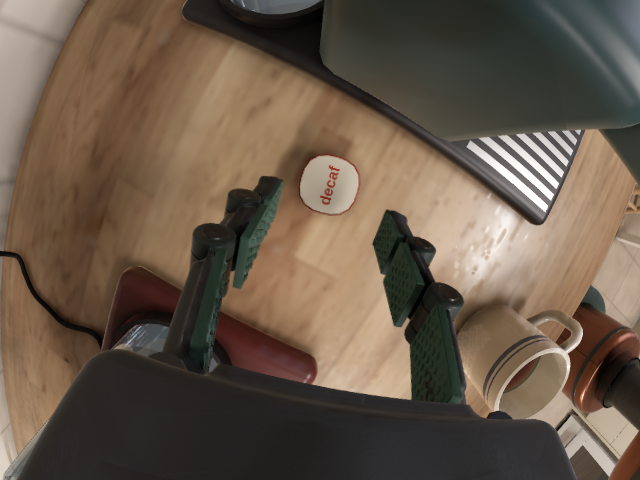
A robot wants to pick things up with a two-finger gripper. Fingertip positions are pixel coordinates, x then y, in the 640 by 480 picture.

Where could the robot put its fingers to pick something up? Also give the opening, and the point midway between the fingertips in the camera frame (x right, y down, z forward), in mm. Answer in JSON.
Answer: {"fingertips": [[297, 214], [358, 152]], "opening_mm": 66, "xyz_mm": [6, -43, 244]}

